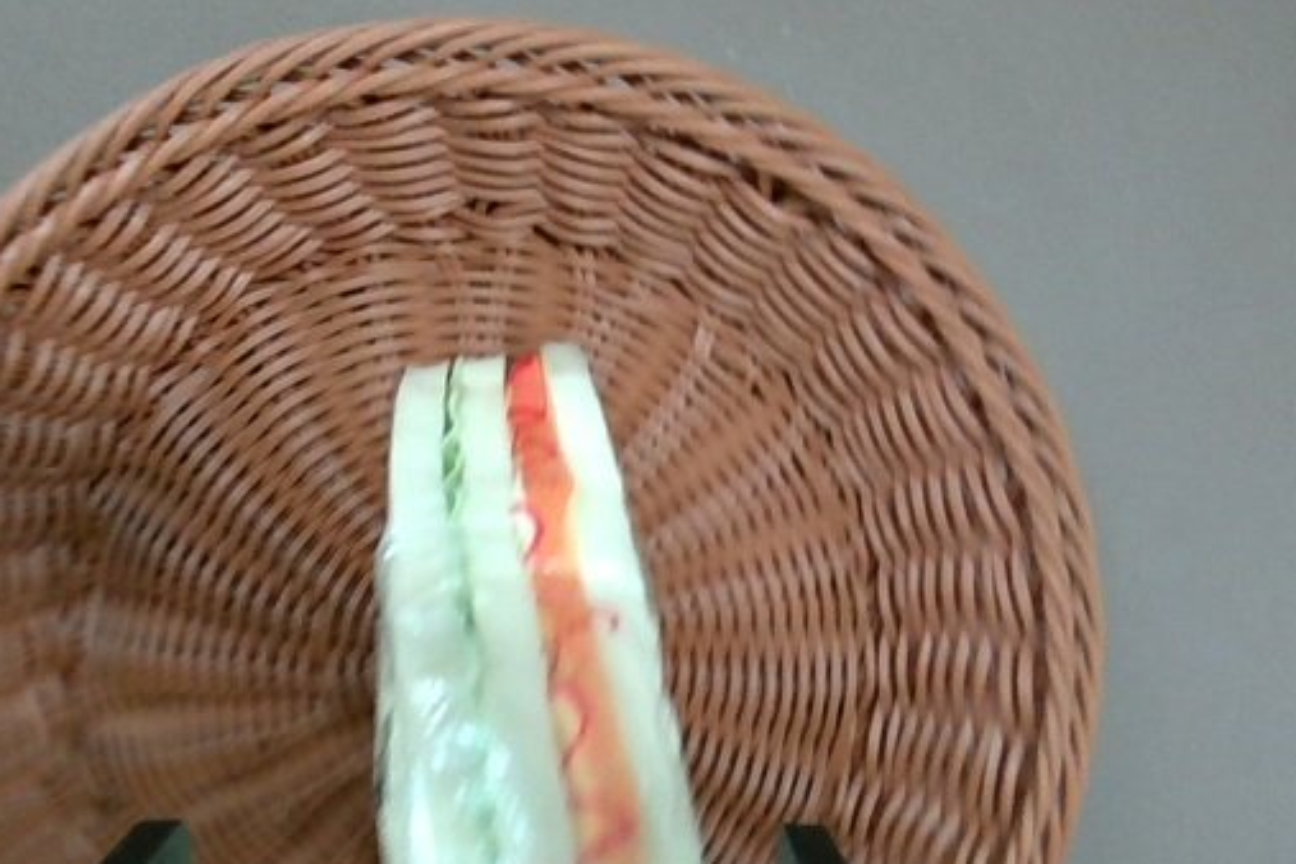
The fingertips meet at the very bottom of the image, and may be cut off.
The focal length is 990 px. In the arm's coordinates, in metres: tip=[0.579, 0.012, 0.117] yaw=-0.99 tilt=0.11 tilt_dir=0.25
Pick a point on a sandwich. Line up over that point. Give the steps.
Sandwich: pixel (530, 691)
Where the gripper would land: (490, 839)
Gap right in the picture: about 0.006 m
Gap up in the picture: about 0.022 m
Picture right, in the arm's axes = (cos(yaw), sin(yaw)) = (cos(-0.99), sin(-0.99)) = (0.549, -0.836)
Picture up, in the arm's axes = (-sin(yaw), cos(yaw)) = (0.836, 0.549)
Move = gap right * picture right + gap up * picture up = 0.006 * (0.549, -0.836) + 0.022 * (0.836, 0.549) = (0.022, 0.007) m
Target = tip + move = (0.579, 0.012) + (0.022, 0.007) = (0.601, 0.019) m
Distance to move = sqrt(0.022^2 + 0.007^2) = 0.023 m
Lined up before the move (within 0.02 m)? 0.023 >= 0.02, so no
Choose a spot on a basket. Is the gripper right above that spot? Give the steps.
Basket: pixel (98, 407)
Where the gripper would land: (490, 839)
Gap right in the picture: about -0.101 m
Gap up in the picture: about 0.076 m
Picture right, in the arm's axes = (cos(yaw), sin(yaw)) = (cos(-0.99), sin(-0.99)) = (0.549, -0.836)
Picture up, in the arm's axes = (-sin(yaw), cos(yaw)) = (0.836, 0.549)
Move = gap right * picture right + gap up * picture up = -0.101 * (0.549, -0.836) + 0.076 * (0.836, 0.549) = (0.008, 0.126) m
Target = tip + move = (0.579, 0.012) + (0.008, 0.126) = (0.587, 0.138) m
Distance to move = sqrt(0.008^2 + 0.126^2) = 0.126 m
Lined up (within 0.02 m)? 0.126 >= 0.02, so no
